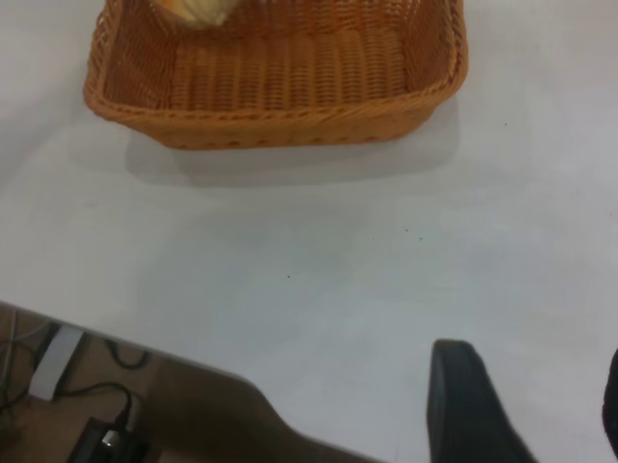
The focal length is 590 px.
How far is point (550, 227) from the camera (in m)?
0.458
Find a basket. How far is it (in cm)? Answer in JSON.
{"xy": [294, 71], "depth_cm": 54.0}
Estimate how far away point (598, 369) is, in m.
0.407
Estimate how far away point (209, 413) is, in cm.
119.6
